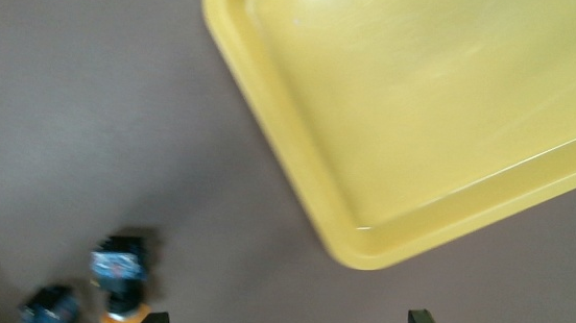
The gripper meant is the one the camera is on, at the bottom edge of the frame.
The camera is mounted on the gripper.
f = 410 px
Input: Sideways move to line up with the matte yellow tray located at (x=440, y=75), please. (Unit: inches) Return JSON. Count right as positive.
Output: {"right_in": 4.3}
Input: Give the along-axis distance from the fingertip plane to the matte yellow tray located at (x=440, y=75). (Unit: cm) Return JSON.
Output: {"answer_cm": 16.4}
